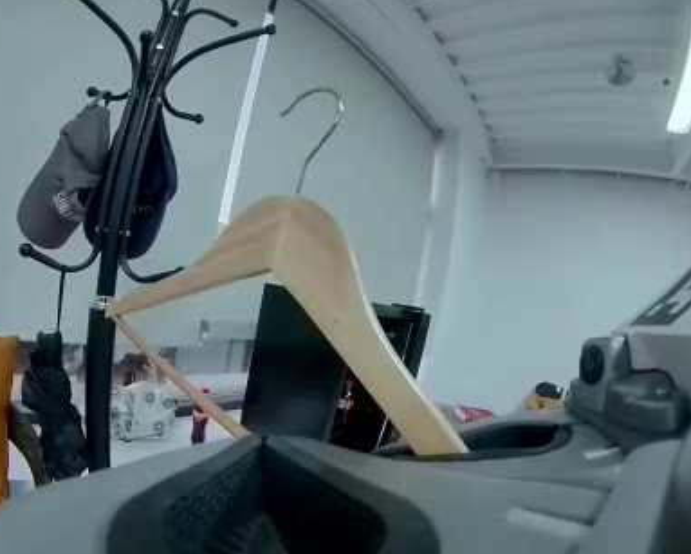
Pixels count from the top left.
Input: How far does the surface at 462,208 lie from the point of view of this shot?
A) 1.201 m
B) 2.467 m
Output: B
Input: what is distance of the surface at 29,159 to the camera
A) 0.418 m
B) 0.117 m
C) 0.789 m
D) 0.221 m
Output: A
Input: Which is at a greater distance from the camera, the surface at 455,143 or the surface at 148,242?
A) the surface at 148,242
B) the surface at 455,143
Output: B
